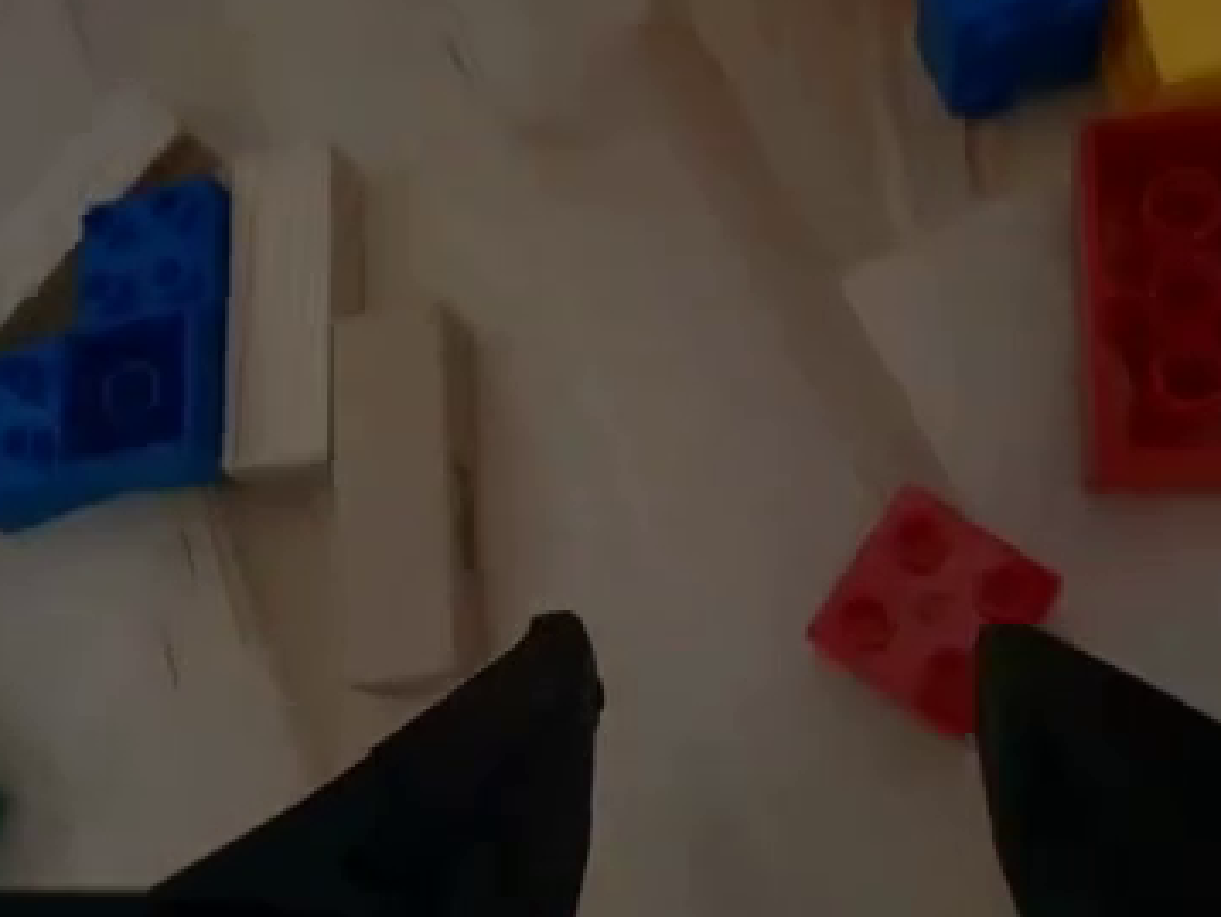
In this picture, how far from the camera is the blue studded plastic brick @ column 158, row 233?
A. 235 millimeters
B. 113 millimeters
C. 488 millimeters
A. 235 millimeters

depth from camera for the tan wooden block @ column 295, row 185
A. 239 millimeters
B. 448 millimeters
A. 239 millimeters

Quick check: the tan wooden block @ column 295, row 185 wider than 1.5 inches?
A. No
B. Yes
A. No

